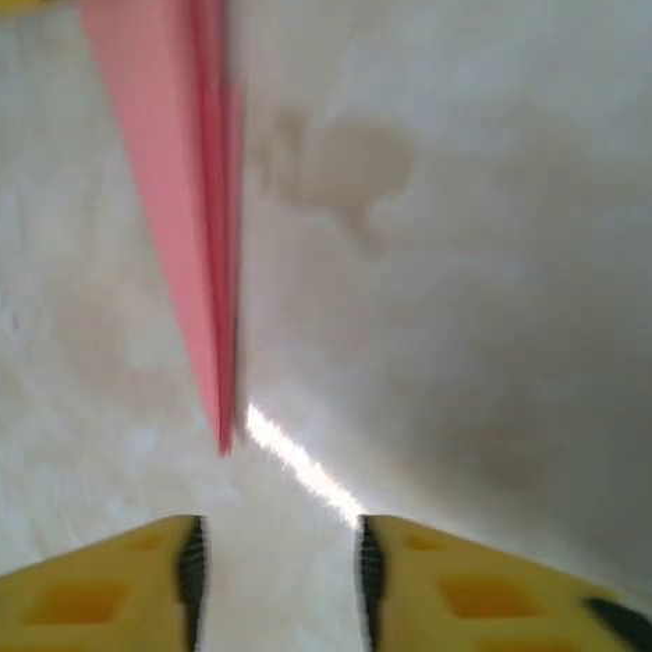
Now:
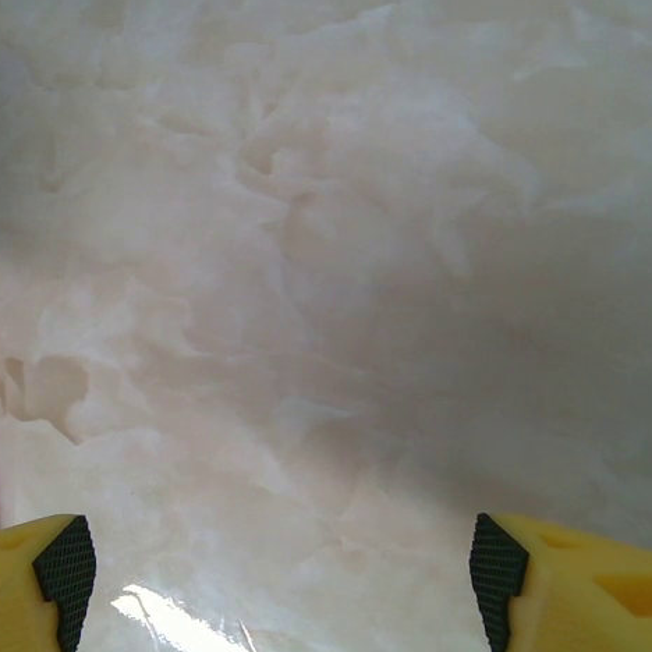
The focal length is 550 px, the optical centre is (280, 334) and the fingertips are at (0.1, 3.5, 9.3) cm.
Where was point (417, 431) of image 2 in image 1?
out of view
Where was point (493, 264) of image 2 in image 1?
out of view
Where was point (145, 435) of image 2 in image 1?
[499, 269]
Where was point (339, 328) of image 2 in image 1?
out of view
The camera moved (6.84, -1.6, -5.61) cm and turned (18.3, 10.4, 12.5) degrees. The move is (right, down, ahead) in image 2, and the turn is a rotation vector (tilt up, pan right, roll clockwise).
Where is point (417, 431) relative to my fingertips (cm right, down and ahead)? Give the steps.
In image 1: out of view, so can't triangulate
Depth by eye ≈ 14.8 cm
Right of the camera = (x - centre x) · depth / focal length = (417 - 280) · 14.8 / 550 = 3.7 cm
Down from the camera = (y - centre y) · depth / focal length = (431 - 334) · 14.8 / 550 = 2.6 cm
Offset = (right, down, depth) - fingertips = (3.7, 2.6, 14.8) - (0.1, 3.5, 9.3) = (3.6, -0.9, 5.5) cm
Between the fingers? no
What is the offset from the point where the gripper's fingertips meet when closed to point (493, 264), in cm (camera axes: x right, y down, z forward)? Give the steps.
In image 1: out of view, so can't triangulate
Depth by eye ≈ 14.8 cm
Right of the camera = (x - centre x) · depth / focal length = (493 - 280) · 14.8 / 550 = 5.7 cm
Down from the camera = (y - centre y) · depth / focal length = (264 - 334) · 14.8 / 550 = -1.9 cm
Offset = (right, down, depth) - fingertips = (5.7, -1.9, 14.8) - (0.1, 3.5, 9.3) = (5.6, -5.4, 5.5) cm
Between the fingers? no
